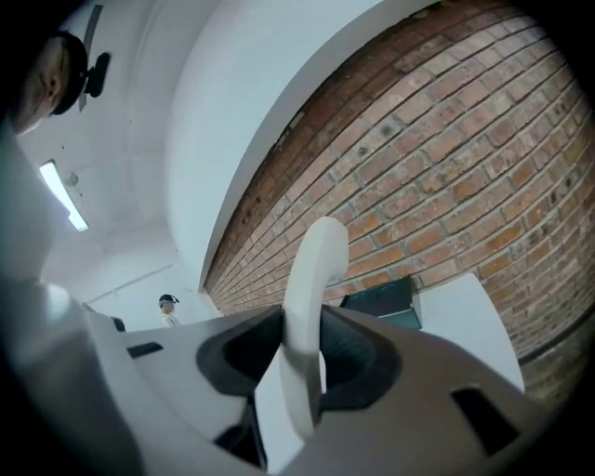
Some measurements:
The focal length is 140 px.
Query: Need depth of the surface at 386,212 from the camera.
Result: Approximately 35.9 cm.
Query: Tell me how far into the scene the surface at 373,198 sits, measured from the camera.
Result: Approximately 36.8 cm.
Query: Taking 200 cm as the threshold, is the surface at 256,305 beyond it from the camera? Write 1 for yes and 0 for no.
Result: 0
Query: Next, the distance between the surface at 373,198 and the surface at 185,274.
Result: Approximately 329.3 cm.
